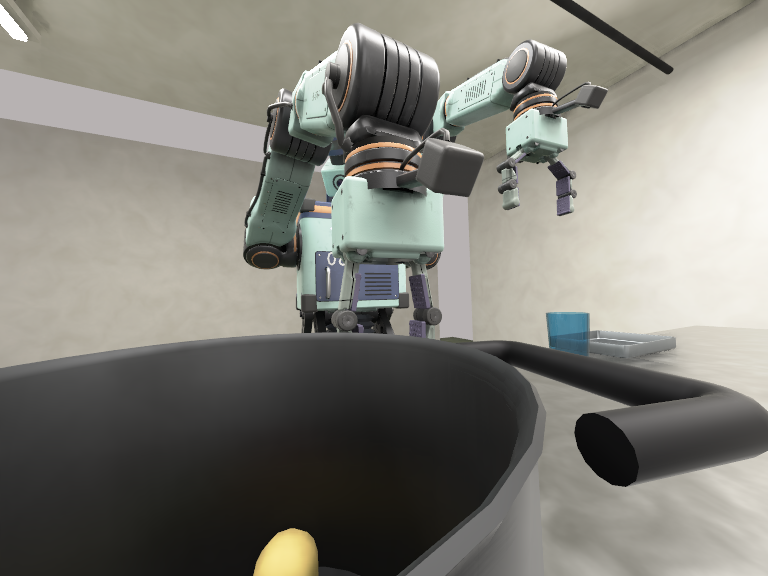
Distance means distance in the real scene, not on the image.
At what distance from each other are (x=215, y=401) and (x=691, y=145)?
428.9cm

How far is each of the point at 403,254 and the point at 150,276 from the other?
17.598ft

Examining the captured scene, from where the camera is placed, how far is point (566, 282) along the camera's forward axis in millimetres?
3835

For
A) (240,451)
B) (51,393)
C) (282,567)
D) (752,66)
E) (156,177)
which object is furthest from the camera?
(156,177)

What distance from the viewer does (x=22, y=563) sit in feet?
0.365

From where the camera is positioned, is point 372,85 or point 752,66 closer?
point 372,85

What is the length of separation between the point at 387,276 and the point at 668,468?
69.8cm

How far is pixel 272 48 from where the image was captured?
8.919ft

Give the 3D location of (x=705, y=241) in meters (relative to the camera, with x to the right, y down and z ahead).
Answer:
(3.049, -0.441, 2.668)

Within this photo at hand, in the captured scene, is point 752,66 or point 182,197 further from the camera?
point 182,197

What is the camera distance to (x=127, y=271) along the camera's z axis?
13.537ft

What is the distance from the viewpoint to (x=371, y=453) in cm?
18.1

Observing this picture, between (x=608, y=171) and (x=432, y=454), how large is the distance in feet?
14.583

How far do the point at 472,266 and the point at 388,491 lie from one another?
18.228 feet

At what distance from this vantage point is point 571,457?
0.305 metres

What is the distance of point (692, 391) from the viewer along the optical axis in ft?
0.297

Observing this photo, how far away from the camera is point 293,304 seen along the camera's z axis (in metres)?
5.124

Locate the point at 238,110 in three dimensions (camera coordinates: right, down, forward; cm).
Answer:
(-185.6, -226.4, 358.9)

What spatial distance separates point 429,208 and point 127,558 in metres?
0.266

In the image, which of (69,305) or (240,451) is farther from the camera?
(69,305)

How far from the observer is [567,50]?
2829mm

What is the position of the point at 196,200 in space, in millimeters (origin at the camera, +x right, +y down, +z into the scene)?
(-3023, -1411, 4537)

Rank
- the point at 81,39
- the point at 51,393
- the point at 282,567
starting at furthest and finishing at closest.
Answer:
the point at 81,39 → the point at 282,567 → the point at 51,393
